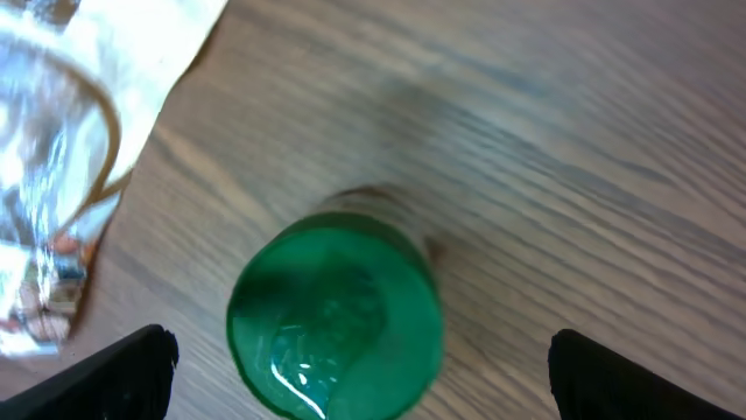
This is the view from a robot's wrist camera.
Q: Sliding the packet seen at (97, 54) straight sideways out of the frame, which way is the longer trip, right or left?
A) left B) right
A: B
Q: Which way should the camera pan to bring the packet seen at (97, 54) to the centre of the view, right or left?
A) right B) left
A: B
